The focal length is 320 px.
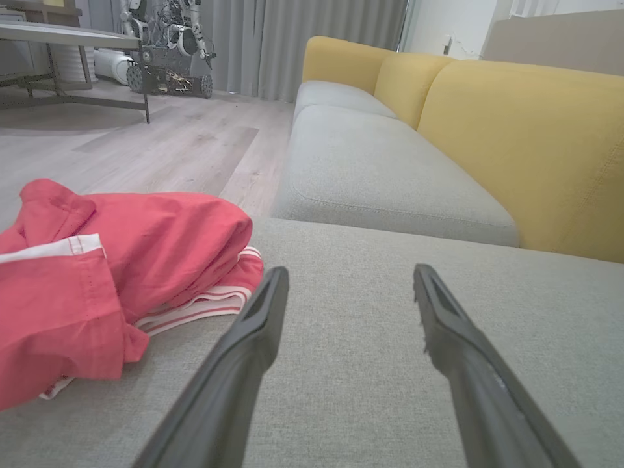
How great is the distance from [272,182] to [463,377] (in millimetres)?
1554

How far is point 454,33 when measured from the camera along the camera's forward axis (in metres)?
1.997

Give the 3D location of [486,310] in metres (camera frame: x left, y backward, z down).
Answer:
(-0.190, -0.323, 0.083)

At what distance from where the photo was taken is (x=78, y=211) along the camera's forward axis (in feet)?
0.888

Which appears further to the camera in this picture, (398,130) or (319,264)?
(398,130)

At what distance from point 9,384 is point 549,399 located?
1.212 ft

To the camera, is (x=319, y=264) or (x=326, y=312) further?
(x=319, y=264)

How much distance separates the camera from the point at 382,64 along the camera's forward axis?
2.564 meters

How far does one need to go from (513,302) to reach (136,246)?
38.0 cm

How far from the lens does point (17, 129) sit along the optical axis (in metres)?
1.714

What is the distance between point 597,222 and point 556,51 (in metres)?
0.903

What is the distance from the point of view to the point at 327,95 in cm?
195.2

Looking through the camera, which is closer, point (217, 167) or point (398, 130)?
point (398, 130)

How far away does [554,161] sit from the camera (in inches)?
26.21

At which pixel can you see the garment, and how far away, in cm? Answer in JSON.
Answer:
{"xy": [82, 273], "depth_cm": 21.7}

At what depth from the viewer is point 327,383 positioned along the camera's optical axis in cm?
23.6

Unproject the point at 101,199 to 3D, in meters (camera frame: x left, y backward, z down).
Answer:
(0.188, -0.304, -0.030)

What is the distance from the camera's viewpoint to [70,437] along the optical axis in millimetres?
197
